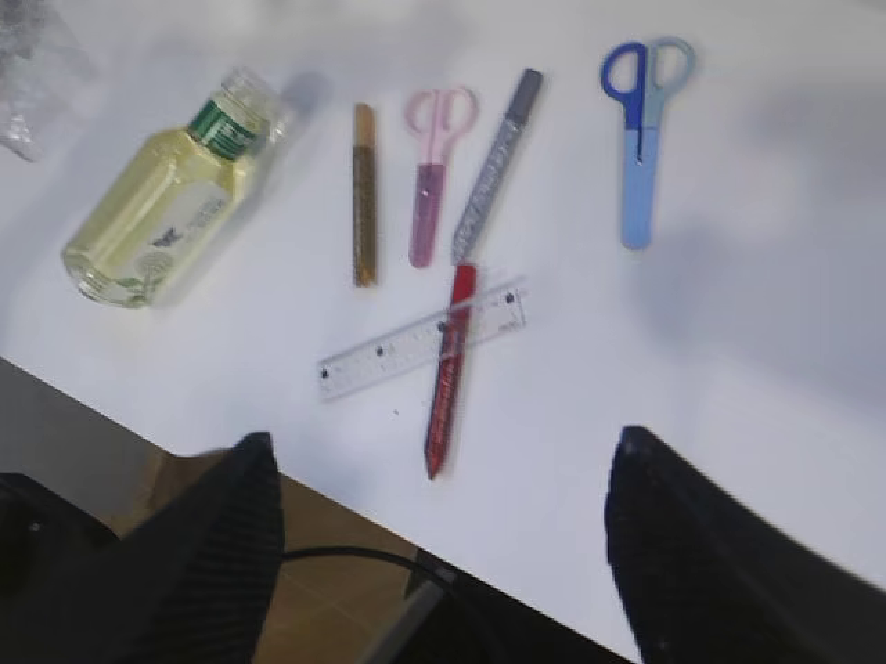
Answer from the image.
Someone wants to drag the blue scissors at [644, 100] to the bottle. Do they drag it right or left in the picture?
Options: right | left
left
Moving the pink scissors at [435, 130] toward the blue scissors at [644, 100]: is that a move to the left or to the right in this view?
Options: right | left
right
